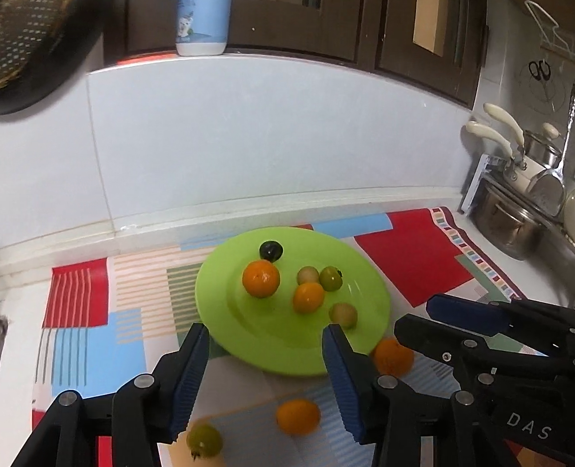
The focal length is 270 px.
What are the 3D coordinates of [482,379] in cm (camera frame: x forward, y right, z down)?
(6.9, 7.2, 5.0)

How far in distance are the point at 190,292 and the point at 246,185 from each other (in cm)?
15.6

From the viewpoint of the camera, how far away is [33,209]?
0.748ft

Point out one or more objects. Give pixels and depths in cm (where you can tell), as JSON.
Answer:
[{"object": "green fruit", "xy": [205, 440], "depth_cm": 14.8}, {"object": "counter", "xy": [20, 314]}, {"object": "small orange fruit", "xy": [298, 417], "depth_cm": 17.3}, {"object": "green plate", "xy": [225, 314], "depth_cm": 25.9}]

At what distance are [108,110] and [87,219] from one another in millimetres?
141

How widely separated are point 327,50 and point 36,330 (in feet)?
1.77

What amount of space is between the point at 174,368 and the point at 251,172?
0.29 meters

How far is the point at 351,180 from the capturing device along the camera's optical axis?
0.42 metres

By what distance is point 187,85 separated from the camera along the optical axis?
249 mm

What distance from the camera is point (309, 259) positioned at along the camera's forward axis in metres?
0.35

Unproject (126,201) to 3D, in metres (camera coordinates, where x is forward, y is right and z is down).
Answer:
(0.291, -0.195, -0.043)

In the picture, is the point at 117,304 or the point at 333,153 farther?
the point at 333,153

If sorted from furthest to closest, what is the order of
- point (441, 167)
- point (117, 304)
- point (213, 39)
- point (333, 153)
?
point (441, 167) > point (333, 153) > point (117, 304) > point (213, 39)

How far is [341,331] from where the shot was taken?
0.11 meters

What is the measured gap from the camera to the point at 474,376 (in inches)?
3.04

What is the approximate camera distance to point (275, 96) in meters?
0.30

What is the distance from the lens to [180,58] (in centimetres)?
22.8

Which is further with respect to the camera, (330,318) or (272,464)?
(330,318)
